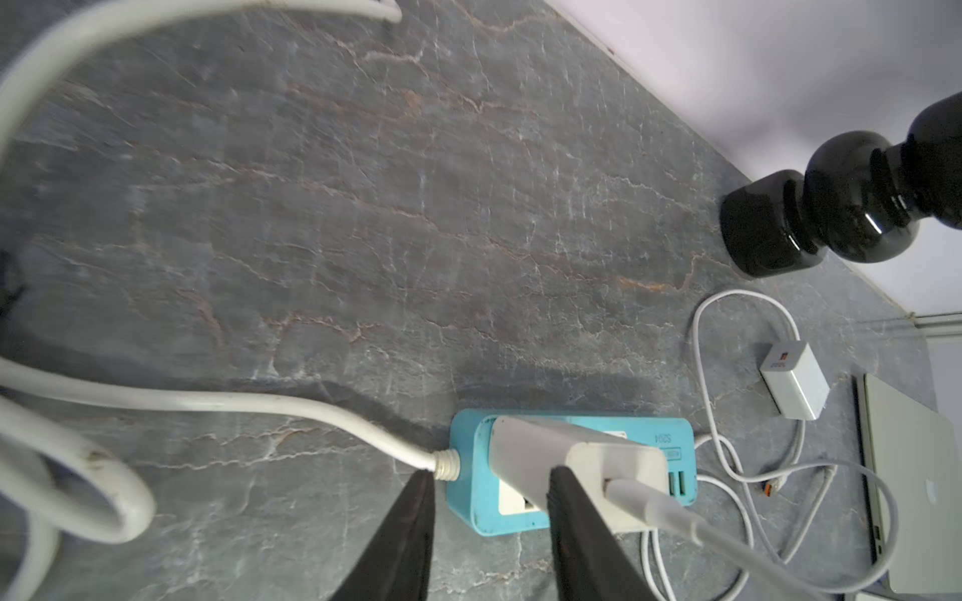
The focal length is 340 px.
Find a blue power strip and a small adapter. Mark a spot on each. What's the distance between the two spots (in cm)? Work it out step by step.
Blue power strip: at (476, 495), depth: about 15.5 cm
Small adapter: at (793, 374), depth: about 30.4 cm
Difference across the image: about 28.2 cm
Depth difference = 30.4 - 15.5 = 14.9 cm
Straight-line distance = sqrt(difference across the image^2 + depth difference^2) = sqrt(28.2^2 + 14.9^2) = 31.9 cm
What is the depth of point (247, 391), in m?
0.15
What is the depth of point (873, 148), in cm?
26.1
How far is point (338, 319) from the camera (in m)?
0.17
